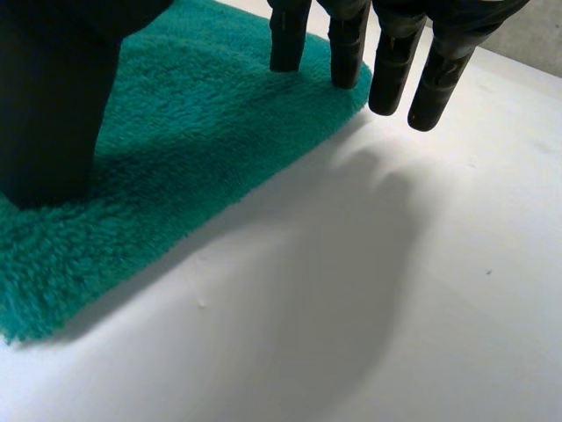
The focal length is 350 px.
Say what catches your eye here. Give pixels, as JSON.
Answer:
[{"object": "towel", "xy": [184, 149]}]

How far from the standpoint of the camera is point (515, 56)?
524 millimetres
